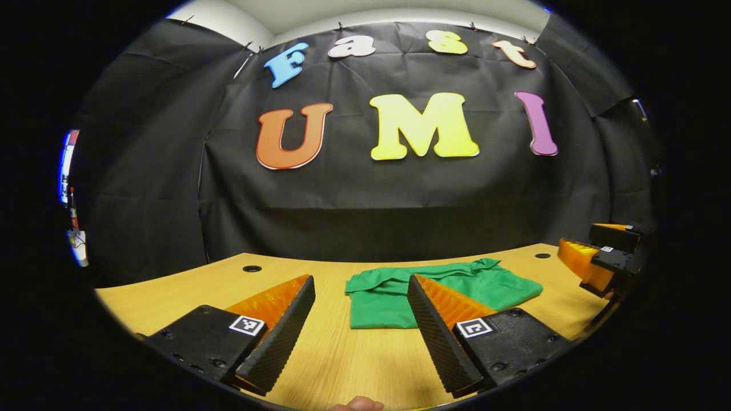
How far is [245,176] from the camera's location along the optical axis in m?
0.520

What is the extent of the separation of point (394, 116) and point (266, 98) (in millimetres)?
548

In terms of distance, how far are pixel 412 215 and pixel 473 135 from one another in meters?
0.353

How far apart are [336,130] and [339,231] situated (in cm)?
35.6

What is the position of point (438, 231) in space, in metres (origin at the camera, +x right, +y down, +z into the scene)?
(0.202, 0.070, 0.468)

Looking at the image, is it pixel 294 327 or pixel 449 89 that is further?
pixel 449 89

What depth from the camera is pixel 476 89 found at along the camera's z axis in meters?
0.440

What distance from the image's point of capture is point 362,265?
478 mm

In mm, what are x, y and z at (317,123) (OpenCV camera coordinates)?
(-155, -323, 534)

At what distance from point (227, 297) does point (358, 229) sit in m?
0.382

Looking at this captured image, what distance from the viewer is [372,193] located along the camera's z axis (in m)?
0.496

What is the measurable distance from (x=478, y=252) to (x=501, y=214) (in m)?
0.150

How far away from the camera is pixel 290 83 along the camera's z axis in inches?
21.82

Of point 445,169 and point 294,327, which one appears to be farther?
point 445,169

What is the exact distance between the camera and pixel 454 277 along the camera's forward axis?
13.70 inches

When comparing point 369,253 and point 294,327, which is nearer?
point 294,327

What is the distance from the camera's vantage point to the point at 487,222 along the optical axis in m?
0.446

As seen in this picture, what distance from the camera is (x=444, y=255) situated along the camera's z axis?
467 millimetres

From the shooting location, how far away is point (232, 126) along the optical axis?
1.700 ft

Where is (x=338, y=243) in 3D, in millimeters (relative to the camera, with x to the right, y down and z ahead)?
(-72, 110, 504)

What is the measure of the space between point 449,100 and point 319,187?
0.551 metres
